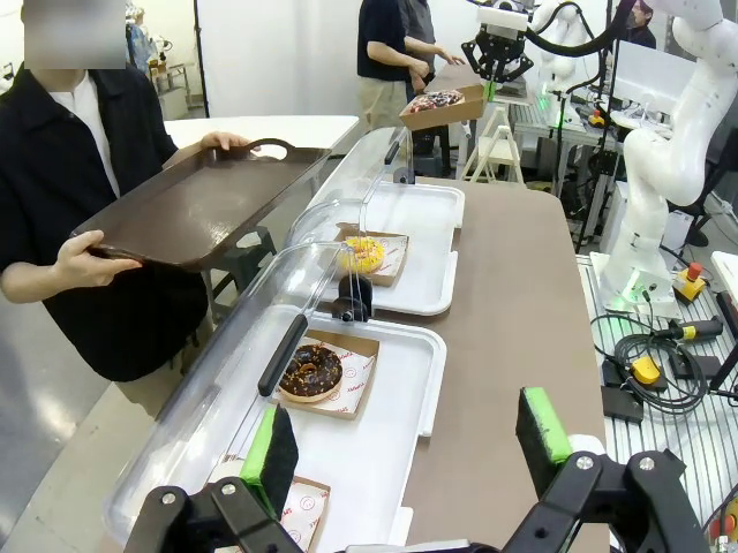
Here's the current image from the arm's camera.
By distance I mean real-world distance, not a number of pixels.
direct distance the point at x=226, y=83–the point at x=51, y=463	2.13 meters
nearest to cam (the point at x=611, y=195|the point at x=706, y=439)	the point at x=706, y=439
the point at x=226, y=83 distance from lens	2.09 meters
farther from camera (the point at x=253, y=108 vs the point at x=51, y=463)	the point at x=253, y=108
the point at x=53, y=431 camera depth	1.41 meters
